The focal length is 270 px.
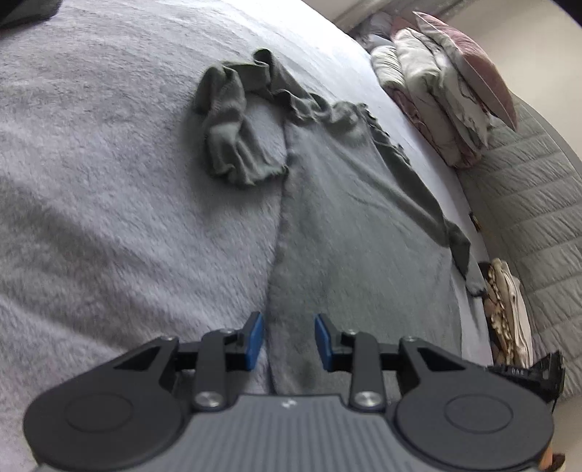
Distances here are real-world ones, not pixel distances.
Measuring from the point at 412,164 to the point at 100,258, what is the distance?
61.9 cm

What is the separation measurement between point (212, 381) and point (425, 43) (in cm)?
136.9

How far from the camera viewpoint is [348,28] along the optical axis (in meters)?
1.634

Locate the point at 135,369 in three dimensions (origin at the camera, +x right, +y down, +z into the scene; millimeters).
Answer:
(-52, 39, 75)

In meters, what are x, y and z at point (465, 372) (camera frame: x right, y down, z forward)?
(0.053, 0.035, 0.064)

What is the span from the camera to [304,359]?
16.2cm

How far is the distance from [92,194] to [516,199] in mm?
1255

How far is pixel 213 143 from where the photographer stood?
0.167 m

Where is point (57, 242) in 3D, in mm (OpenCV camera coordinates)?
(-110, -6, 94)

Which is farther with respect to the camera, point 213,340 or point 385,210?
point 385,210

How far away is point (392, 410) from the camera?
57mm

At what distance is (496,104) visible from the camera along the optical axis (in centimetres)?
66.6

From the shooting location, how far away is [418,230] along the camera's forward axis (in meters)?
0.384

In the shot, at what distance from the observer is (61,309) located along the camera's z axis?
0.286 feet

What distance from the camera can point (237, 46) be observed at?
27.5 cm

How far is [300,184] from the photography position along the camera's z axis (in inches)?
9.01

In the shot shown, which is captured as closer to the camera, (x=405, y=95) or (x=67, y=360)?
(x=67, y=360)

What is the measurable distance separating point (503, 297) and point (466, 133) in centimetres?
67.3

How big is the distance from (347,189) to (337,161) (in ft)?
0.132

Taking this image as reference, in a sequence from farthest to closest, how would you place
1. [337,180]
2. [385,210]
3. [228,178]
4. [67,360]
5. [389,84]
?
[389,84] → [385,210] → [337,180] → [228,178] → [67,360]

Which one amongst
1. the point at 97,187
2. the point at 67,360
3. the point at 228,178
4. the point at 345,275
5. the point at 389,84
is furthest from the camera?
the point at 389,84

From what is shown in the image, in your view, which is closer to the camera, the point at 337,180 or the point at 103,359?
the point at 103,359
